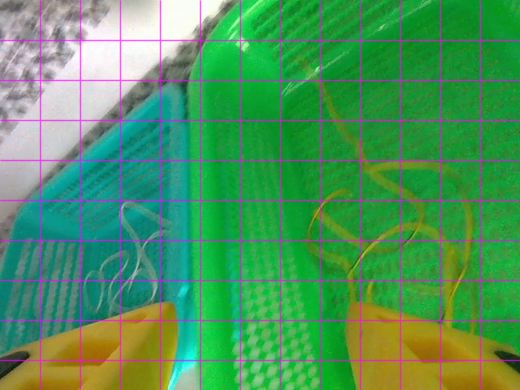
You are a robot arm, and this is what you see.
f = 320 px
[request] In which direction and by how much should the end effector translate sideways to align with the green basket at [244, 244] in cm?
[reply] left 1.1
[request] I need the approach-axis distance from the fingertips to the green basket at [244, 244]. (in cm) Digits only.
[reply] 12.2
